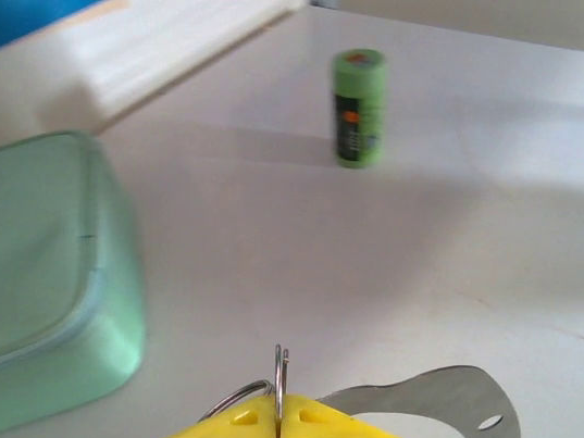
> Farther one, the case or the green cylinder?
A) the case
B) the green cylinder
B
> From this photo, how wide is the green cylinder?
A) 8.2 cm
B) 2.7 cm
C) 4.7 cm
C
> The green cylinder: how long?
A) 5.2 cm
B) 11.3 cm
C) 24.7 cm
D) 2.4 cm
B
